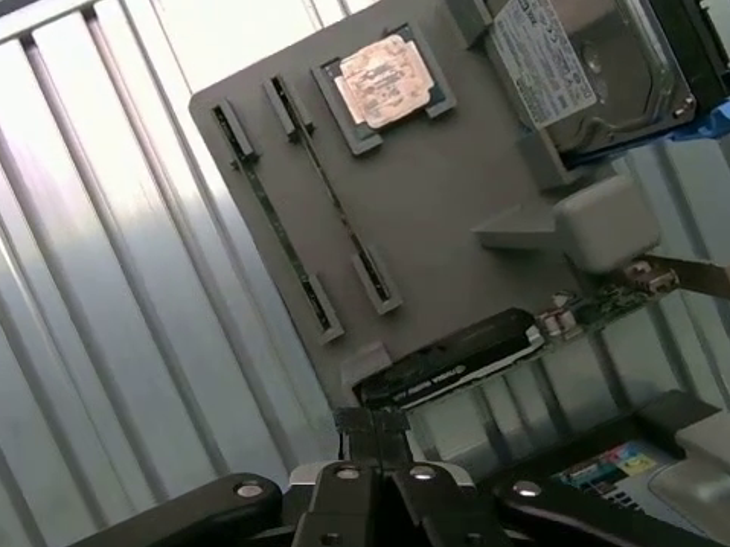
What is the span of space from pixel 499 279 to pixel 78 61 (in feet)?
0.911

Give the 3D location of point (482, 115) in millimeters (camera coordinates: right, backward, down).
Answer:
(68, -346, -92)

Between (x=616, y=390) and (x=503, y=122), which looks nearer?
(x=503, y=122)

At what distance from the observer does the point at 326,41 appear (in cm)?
33.9

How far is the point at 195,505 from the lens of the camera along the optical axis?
0.317ft

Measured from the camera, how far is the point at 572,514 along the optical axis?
0.097 m

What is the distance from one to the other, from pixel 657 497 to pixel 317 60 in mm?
288

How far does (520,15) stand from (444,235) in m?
0.124

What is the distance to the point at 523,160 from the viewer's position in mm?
349

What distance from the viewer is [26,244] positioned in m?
0.343

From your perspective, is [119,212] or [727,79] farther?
[119,212]

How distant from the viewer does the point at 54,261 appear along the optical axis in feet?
1.131

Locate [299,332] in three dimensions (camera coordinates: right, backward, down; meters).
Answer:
(-0.039, -0.353, 0.035)

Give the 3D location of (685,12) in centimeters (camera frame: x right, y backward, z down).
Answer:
(10.9, -20.4, -8.9)

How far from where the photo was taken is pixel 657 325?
0.375 metres

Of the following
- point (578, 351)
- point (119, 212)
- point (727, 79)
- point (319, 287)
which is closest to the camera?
point (727, 79)

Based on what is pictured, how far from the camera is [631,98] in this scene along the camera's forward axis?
231 millimetres

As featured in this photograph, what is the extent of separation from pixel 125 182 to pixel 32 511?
0.205 meters

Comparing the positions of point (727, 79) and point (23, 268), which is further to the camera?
point (23, 268)

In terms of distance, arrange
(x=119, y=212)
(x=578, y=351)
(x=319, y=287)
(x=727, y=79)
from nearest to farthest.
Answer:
(x=727, y=79) → (x=319, y=287) → (x=119, y=212) → (x=578, y=351)

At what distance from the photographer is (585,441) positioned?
354mm

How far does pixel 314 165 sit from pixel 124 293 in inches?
5.32

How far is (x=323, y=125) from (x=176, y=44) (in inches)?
4.00
